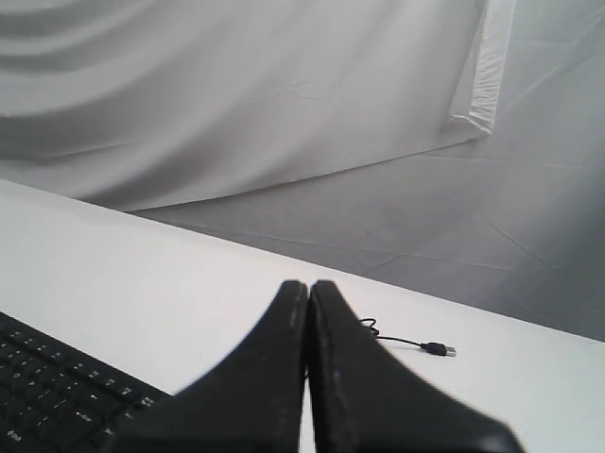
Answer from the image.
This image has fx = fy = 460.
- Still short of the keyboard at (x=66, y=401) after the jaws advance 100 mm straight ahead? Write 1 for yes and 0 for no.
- 1
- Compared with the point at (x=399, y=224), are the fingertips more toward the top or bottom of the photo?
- Bottom
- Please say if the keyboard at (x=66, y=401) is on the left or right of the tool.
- Left
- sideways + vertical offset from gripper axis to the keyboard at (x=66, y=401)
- 188 mm to the left, 205 mm down
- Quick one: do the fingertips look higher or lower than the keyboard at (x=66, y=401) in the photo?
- Higher
